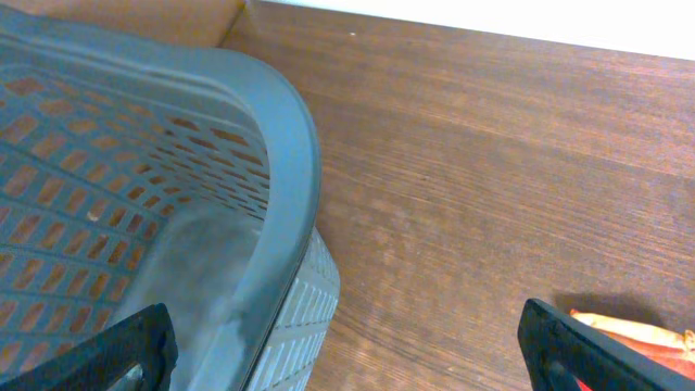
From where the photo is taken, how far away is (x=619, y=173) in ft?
1.22

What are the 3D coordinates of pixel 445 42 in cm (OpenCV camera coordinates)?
(13.1, -20.8, 47.6)

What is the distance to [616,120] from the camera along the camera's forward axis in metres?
0.39

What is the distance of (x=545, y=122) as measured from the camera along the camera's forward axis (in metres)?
0.41

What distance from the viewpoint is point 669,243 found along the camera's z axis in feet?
1.11

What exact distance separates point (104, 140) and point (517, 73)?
45.6cm

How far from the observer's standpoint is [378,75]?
480mm

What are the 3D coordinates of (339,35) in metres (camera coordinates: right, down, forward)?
(-0.015, -0.238, 0.520)

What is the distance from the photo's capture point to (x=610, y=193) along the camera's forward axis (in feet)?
1.20

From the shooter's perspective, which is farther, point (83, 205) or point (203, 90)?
point (83, 205)

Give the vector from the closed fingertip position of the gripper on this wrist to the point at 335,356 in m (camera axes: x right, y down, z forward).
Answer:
(-0.014, 0.133, 0.270)

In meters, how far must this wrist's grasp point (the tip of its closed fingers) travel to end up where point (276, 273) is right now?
0.04

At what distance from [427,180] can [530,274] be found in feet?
0.48

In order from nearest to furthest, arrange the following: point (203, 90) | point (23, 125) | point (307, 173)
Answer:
1. point (307, 173)
2. point (203, 90)
3. point (23, 125)

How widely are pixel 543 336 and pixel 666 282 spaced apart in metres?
0.36

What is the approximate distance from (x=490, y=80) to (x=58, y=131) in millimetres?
449

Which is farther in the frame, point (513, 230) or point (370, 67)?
point (370, 67)

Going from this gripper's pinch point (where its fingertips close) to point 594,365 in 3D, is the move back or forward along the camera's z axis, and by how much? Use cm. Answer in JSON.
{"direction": "back", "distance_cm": 3.0}

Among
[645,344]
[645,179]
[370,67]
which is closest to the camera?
[645,344]

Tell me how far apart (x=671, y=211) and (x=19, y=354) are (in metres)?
0.61

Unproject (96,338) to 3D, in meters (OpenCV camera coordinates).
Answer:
(-0.054, 0.030, 0.074)

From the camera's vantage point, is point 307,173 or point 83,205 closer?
point 307,173

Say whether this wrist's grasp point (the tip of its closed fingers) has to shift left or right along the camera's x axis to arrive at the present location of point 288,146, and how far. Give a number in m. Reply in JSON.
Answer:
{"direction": "left", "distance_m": 0.022}

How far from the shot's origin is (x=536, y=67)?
0.43 meters

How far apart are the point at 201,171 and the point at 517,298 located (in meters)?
0.32

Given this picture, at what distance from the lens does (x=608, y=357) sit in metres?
0.07

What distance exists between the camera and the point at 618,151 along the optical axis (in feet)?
1.24
